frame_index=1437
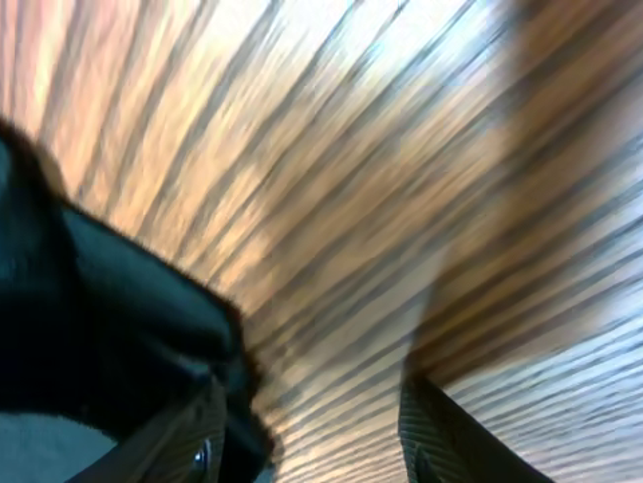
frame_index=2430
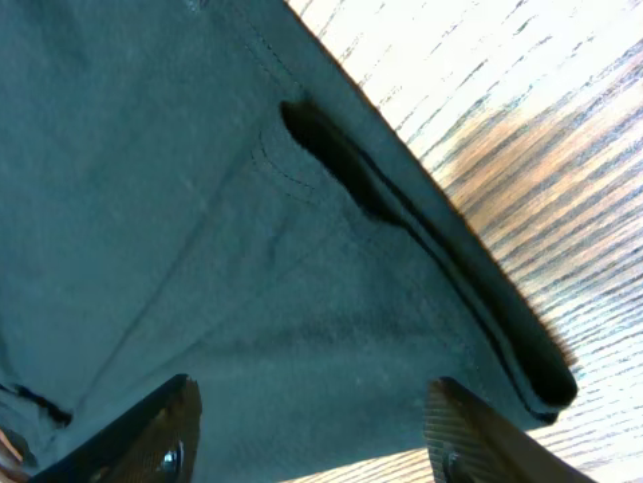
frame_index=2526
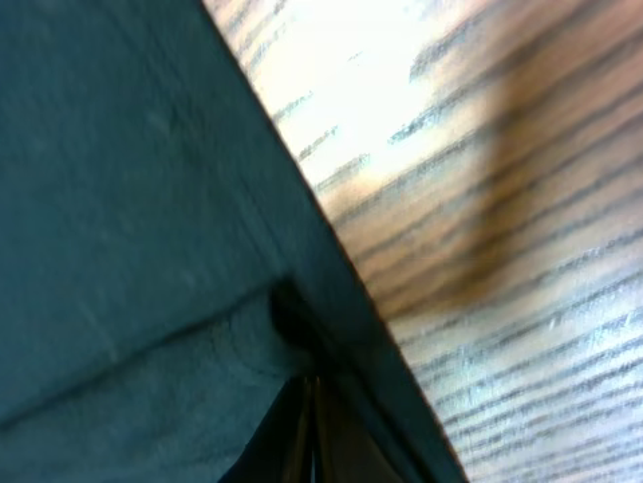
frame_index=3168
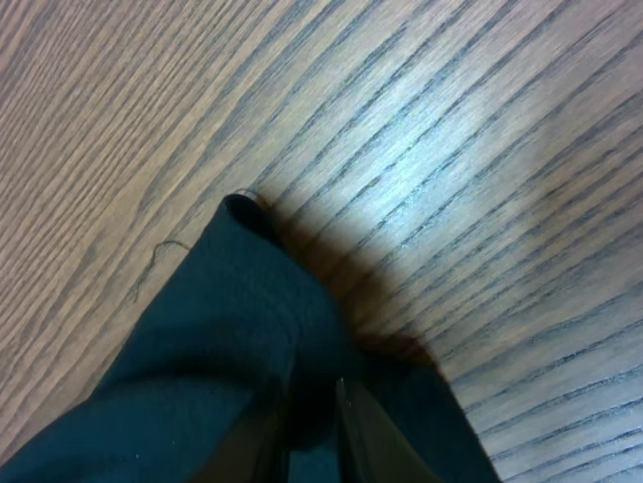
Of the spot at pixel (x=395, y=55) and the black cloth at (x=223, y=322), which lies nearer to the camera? the spot at pixel (x=395, y=55)
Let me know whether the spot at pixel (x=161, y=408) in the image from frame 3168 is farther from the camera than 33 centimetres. no
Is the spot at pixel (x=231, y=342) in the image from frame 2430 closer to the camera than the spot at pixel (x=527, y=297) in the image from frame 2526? no
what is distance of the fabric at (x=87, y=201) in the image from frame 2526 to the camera roughly 12 centimetres
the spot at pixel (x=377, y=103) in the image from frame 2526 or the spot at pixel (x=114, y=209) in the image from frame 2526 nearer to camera the spot at pixel (x=377, y=103) in the image from frame 2526
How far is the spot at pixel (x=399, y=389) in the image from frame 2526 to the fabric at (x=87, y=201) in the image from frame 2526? roughly 10 centimetres
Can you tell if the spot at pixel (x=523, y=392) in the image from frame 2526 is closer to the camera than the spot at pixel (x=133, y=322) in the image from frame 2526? yes
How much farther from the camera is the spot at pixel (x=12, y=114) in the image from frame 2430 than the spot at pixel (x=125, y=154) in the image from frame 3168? 4 centimetres
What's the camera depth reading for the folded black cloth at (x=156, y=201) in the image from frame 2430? roughly 19 centimetres
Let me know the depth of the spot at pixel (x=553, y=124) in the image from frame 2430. roughly 11 centimetres
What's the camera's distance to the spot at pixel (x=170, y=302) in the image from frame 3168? roughly 17 centimetres
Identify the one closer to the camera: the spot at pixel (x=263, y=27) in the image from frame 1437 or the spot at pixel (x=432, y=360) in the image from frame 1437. the spot at pixel (x=263, y=27) in the image from frame 1437
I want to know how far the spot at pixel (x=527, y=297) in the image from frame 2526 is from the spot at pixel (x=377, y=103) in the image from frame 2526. roughly 5 centimetres
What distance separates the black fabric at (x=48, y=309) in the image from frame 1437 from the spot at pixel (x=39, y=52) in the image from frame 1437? roughly 6 centimetres
